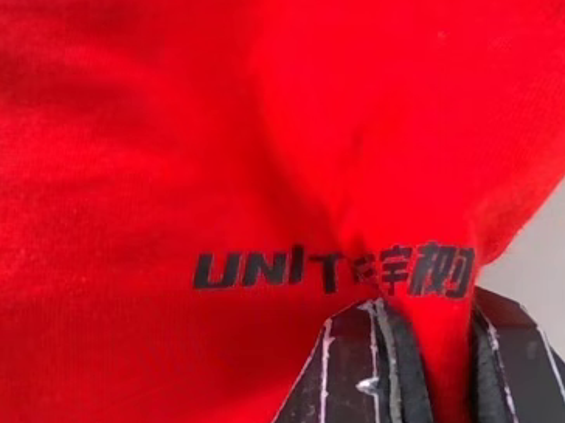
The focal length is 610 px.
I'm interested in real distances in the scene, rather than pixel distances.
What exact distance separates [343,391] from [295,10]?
0.065 m

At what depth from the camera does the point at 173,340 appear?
9.8 centimetres

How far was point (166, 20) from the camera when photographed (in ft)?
0.338

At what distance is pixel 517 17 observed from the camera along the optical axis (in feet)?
0.288

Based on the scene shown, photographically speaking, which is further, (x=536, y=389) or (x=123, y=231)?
(x=123, y=231)

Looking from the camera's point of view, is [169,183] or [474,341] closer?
[474,341]

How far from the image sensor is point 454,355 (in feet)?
0.230

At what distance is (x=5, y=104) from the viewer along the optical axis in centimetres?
9.7

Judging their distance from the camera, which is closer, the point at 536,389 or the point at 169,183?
the point at 536,389

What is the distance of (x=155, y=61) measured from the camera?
10.2 cm

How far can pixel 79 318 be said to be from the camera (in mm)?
96

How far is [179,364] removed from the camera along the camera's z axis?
9.8 centimetres

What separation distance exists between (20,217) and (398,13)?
0.066 m

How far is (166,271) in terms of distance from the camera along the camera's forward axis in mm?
99

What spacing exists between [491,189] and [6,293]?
7.2 cm

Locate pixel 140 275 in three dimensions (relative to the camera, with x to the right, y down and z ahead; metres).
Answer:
(-0.022, 0.010, 0.098)

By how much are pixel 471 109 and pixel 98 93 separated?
0.188ft

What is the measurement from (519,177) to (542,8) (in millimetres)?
26

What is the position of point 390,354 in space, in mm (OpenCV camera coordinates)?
(12, 16, 69)

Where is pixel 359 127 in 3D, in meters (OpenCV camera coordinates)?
(0.012, -0.013, 0.095)
